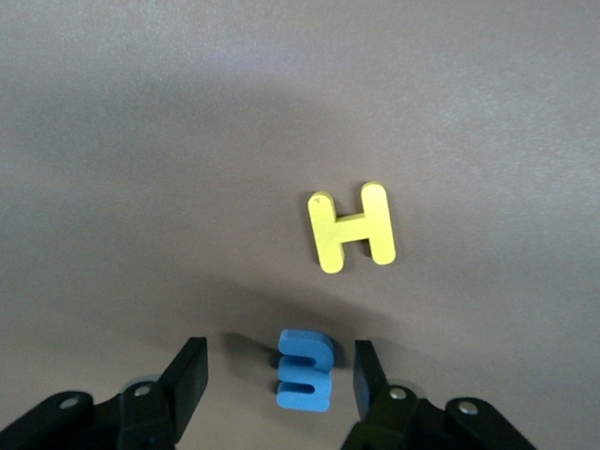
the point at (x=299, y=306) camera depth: 155 mm.
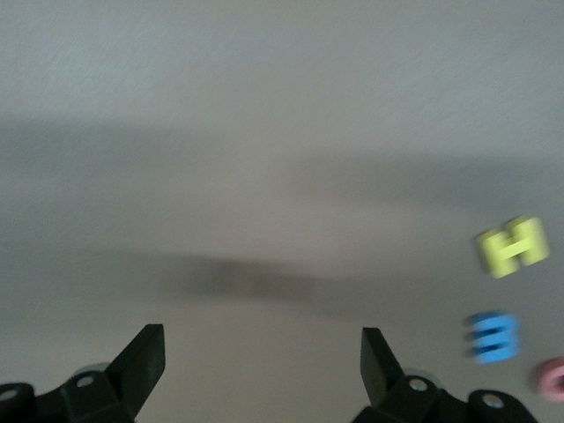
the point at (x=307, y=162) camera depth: 212 mm.
